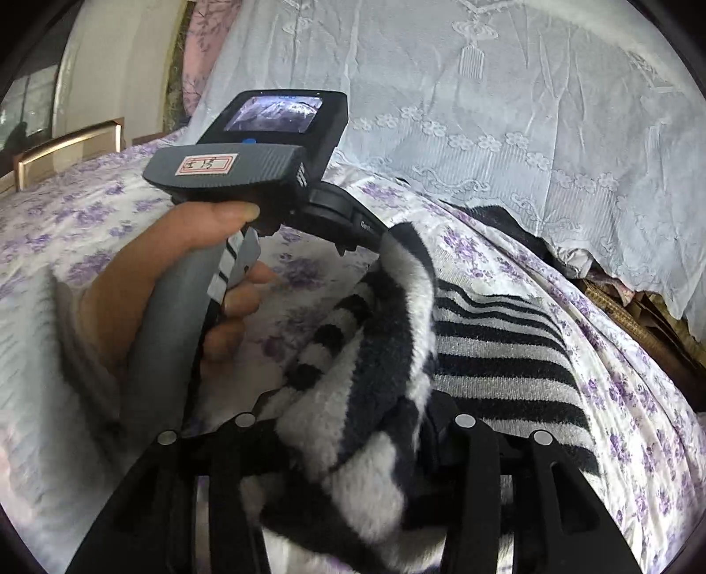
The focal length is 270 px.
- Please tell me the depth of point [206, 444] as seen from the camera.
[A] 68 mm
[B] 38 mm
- A
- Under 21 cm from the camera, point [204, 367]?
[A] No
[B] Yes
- B
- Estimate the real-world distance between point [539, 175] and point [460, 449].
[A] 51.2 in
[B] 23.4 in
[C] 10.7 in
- B
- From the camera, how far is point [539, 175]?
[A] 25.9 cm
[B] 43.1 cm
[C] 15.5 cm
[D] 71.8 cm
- B
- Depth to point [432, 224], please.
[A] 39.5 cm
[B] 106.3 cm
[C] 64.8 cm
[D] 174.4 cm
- A
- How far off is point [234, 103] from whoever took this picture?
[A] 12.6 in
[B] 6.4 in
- B
